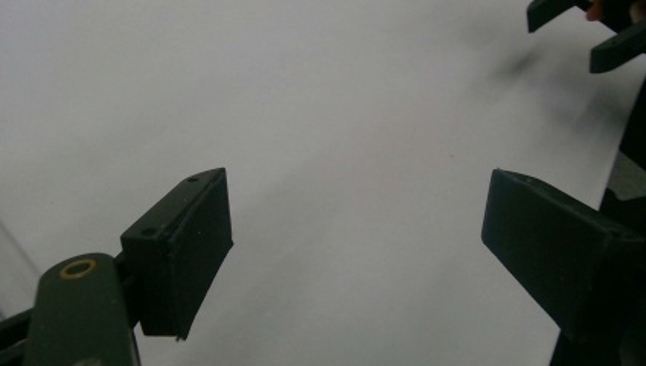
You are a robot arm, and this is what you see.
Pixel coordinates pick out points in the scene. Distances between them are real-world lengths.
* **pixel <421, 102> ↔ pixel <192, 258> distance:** 9.0 in
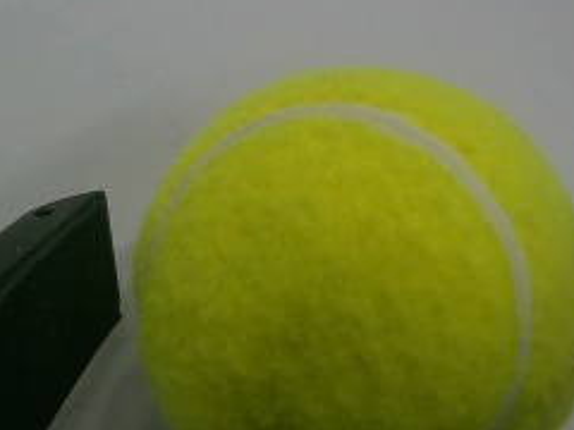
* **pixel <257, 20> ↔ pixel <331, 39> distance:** 0.8 in
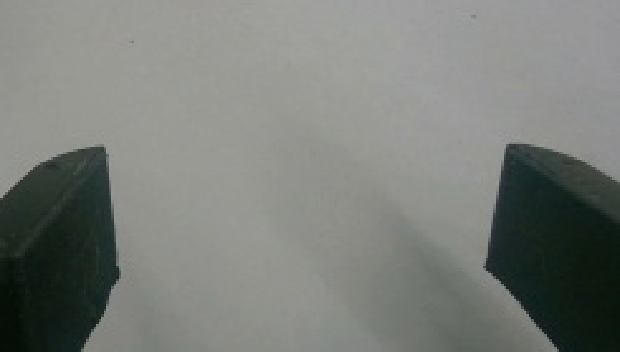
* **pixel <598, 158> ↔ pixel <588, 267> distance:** 2.6 in
